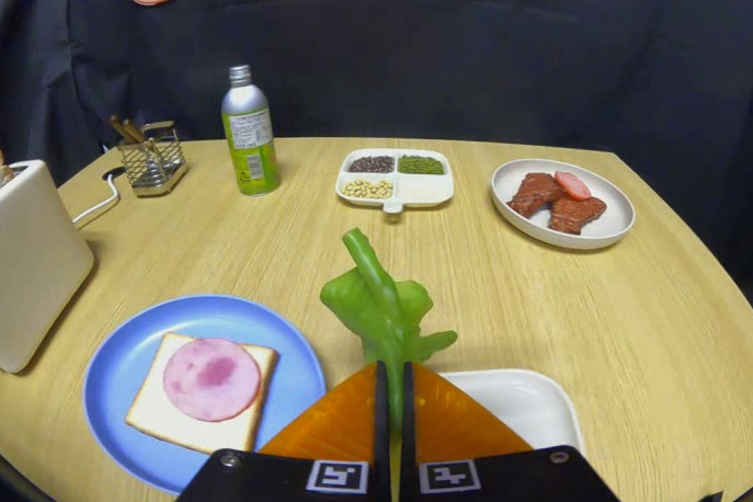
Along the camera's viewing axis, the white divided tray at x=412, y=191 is 47.3 cm out.
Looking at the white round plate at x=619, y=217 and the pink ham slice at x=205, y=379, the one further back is the white round plate.
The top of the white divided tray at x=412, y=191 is 1.9 cm above the work surface.
